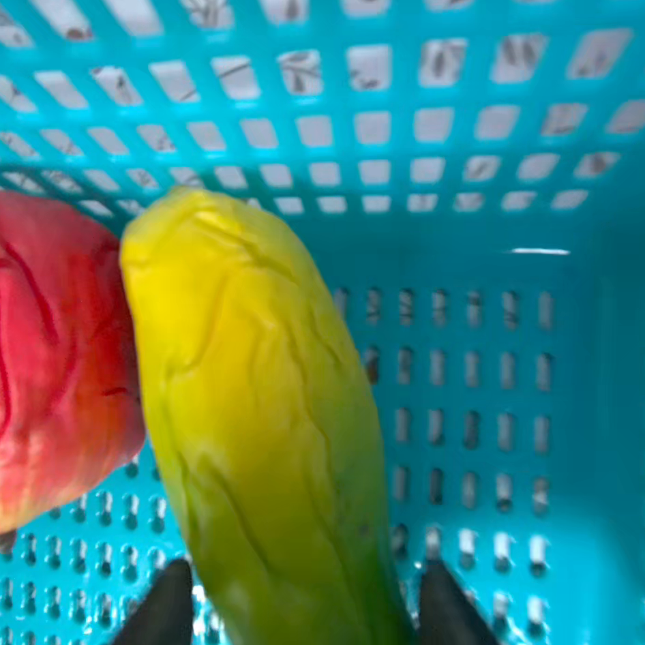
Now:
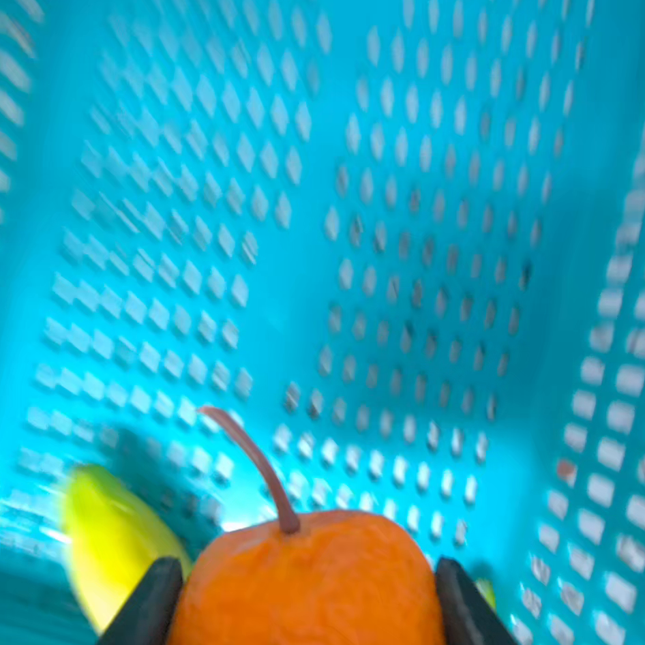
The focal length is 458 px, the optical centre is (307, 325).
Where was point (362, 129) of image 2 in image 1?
hidden
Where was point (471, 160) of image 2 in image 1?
[427, 528]
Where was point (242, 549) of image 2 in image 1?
moved
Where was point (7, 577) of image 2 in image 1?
out of view
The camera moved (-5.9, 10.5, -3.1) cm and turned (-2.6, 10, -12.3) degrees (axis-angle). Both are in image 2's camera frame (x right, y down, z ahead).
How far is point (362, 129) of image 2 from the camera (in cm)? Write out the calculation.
Same point in image 1: hidden, so can't triangulate
Depth by eye: about 16.3 cm
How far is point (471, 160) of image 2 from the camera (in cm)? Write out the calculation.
Same point in image 1: (427, 528)
Lens distortion: small, but non-square pixels can throw off triangulation
Depth by eye: about 16.3 cm
